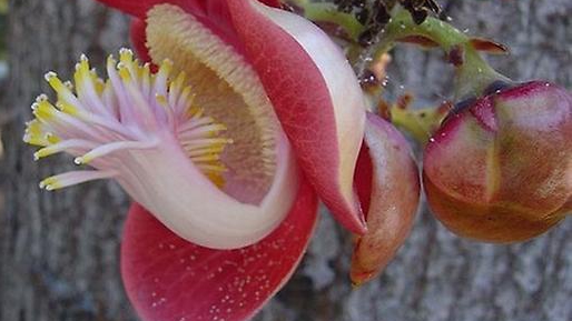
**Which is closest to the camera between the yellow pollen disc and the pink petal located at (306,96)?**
the pink petal

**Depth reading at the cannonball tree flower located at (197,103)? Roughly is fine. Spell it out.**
twenty-three centimetres

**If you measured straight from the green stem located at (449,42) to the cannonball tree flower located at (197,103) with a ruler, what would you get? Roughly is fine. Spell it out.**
four centimetres

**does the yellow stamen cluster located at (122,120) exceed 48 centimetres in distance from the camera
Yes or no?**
no

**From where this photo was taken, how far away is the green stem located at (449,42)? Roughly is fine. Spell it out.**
twenty-two centimetres

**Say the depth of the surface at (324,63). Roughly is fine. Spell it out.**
twenty centimetres

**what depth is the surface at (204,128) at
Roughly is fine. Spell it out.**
twenty-two centimetres

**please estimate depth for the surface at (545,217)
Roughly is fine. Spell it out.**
twenty-one centimetres

